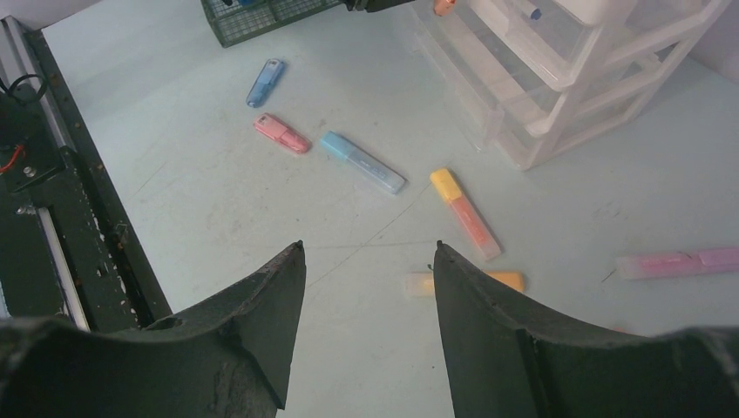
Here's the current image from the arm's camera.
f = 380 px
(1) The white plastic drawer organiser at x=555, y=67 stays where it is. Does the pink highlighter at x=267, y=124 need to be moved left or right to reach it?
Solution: right
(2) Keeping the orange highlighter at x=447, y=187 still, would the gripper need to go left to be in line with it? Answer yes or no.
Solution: no
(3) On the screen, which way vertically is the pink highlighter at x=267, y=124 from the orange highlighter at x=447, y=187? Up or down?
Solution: up
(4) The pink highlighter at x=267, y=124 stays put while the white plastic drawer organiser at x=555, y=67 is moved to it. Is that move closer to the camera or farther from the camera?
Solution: farther
